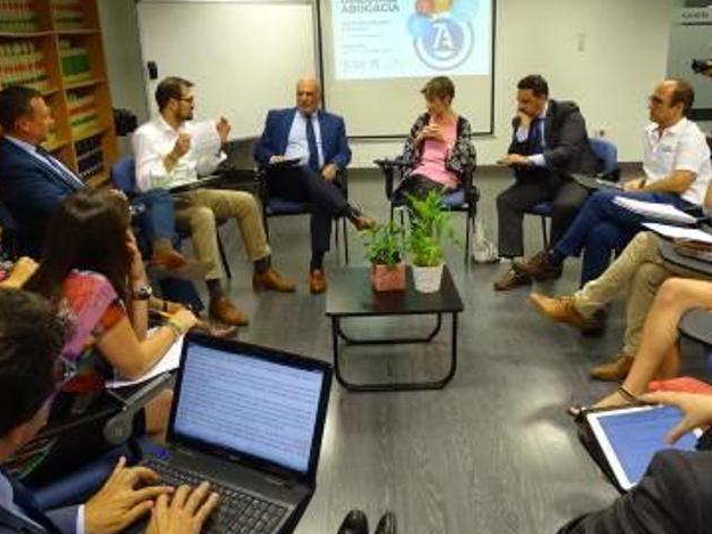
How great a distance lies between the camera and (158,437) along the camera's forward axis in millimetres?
1785

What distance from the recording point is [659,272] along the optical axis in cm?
272

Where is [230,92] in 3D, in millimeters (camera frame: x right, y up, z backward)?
(-1032, 1441, -5736)

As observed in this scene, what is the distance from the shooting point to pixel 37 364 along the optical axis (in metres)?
0.92

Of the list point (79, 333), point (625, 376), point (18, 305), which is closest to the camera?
point (18, 305)

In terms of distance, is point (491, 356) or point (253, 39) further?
point (253, 39)

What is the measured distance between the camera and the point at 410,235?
2.88m

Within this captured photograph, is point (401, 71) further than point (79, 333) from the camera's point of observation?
Yes

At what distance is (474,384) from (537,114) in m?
2.01

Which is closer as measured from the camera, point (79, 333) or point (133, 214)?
point (79, 333)

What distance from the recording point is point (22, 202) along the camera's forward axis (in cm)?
305

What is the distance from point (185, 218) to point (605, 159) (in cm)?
247

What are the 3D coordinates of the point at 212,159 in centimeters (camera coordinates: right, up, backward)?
(-85, 64, -415)

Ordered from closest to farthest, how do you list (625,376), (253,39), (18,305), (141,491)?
(18,305) < (141,491) < (625,376) < (253,39)

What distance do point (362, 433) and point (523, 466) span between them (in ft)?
1.94

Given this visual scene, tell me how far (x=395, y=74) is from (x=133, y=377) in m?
5.12

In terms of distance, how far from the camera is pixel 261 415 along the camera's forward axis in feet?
4.49

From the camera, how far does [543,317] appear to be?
343 cm

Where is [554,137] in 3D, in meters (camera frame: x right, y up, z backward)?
(1.18, 0.77, -4.04)

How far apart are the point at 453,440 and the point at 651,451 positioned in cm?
95

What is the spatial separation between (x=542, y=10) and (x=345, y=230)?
3255 mm

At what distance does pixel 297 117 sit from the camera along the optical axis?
4396 mm

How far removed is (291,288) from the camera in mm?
3902
